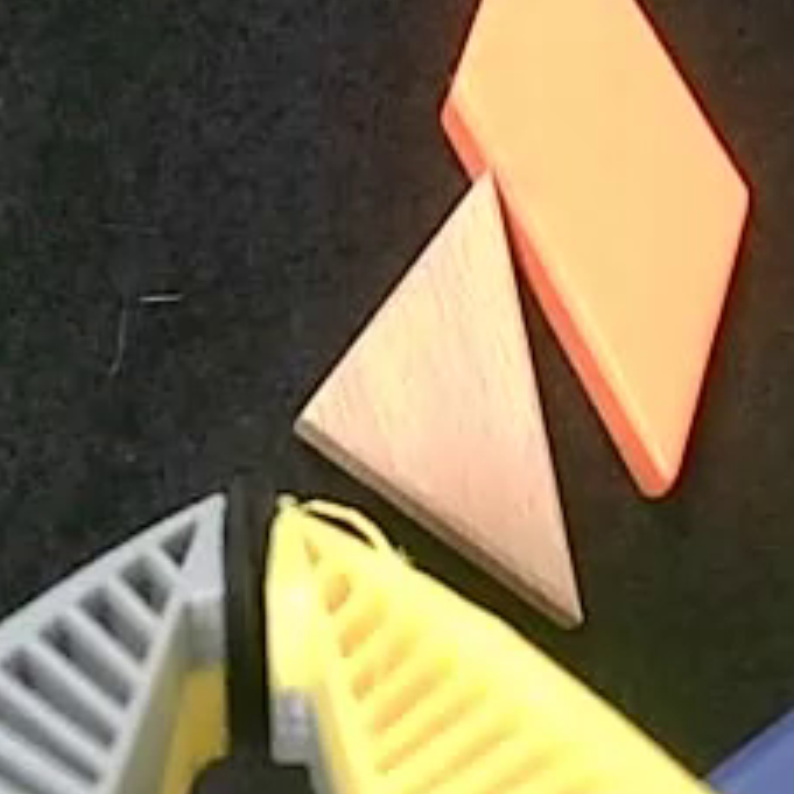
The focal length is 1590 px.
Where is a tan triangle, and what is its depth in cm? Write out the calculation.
Position in the image: (424, 410)
Edge pixels: (311, 445), (538, 399)
Size in pixels = √((538 - 311)² + (445 - 399)²) = 232 px
True size ≈ 2.4 cm
Depth = focal length · true size / size in pixels = 1590 · 2.4 / 232 = 16.4 cm
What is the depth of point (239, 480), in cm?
16.5
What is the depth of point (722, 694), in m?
0.163
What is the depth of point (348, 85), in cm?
18.1
